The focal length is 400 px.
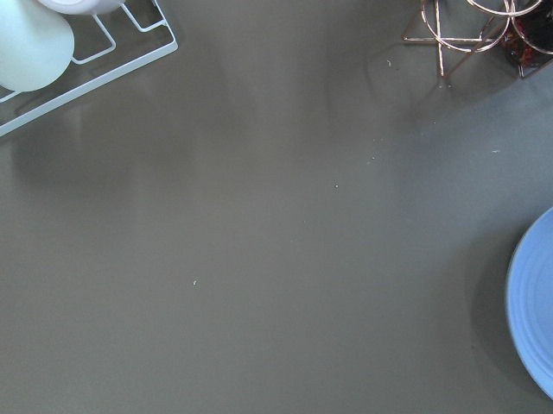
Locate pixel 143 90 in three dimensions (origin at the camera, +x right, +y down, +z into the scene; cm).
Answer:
(-13.7, -12.2, 41.3)

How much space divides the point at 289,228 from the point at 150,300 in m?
0.15

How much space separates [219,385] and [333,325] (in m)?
0.12

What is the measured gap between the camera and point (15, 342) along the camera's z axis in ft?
1.24

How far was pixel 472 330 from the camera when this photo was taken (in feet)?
1.30

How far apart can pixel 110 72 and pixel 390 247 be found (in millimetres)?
333

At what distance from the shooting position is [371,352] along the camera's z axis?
391 millimetres

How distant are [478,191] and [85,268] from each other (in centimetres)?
40.1

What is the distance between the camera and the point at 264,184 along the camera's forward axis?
1.333ft

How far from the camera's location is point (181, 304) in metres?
0.39

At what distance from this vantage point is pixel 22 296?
384 mm

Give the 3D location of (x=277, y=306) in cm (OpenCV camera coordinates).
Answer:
(0.1, 9.5, 39.3)

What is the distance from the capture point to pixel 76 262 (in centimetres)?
39.0

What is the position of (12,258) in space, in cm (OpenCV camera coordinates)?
(-25.6, 4.8, 38.8)

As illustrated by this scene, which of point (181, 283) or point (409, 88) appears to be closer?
point (181, 283)

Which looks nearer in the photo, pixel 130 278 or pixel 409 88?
pixel 130 278

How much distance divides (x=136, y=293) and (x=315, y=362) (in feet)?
0.61

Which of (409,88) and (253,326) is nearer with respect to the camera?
(253,326)

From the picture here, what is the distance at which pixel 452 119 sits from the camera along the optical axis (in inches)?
16.62

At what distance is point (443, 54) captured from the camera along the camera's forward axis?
43.0cm

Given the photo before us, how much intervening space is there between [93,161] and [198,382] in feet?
0.79
